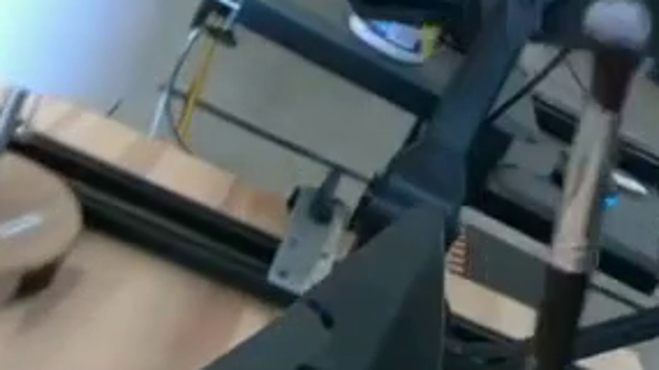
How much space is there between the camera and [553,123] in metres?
1.189

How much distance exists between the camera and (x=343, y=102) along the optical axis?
10.927 feet

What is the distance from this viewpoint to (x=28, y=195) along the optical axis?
1.958 feet

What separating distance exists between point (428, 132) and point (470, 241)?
0.288m

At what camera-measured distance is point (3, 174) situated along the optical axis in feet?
1.980

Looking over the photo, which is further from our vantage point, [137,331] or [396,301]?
[137,331]

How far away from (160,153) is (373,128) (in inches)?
99.99

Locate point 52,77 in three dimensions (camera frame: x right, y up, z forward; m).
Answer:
(-0.150, 0.061, 0.455)

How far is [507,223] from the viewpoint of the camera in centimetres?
96.5

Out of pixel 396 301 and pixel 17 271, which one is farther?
pixel 17 271

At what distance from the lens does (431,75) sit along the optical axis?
0.914 metres

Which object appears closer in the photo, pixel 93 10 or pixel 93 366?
pixel 93 10

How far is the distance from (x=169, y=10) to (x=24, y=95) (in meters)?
0.124

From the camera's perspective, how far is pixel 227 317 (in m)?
0.624

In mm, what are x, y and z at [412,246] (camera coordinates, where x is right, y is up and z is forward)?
(10, -7, 91)

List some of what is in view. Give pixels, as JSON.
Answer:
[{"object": "thin dark makeup brush", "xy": [569, 232]}, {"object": "dark handle", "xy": [546, 361]}]

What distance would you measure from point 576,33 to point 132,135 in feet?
2.078

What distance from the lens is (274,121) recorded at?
2898 millimetres
